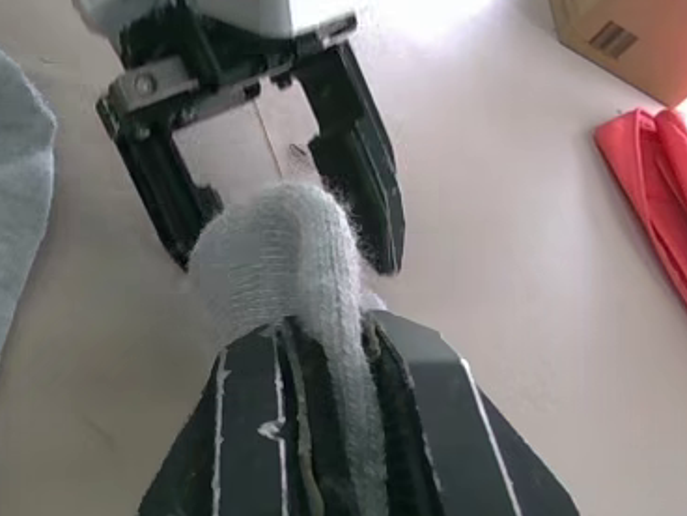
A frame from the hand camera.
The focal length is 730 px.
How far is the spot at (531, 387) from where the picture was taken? 0.261 metres
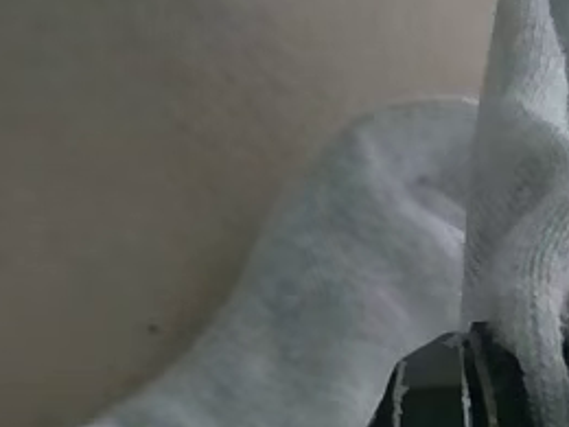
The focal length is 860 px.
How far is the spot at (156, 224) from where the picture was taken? 0.204 metres
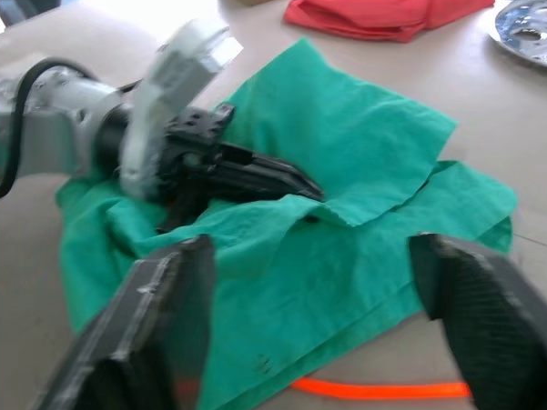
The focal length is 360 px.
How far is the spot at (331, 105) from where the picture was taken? 0.237 metres
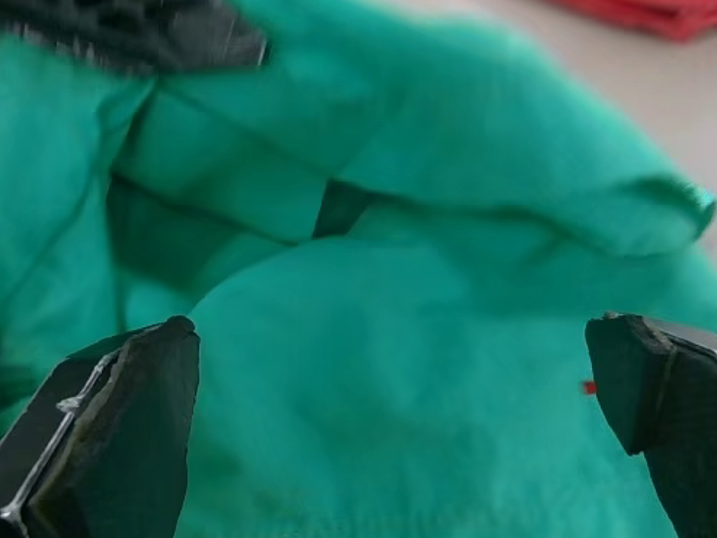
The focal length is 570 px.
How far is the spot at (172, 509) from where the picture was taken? 0.081 metres
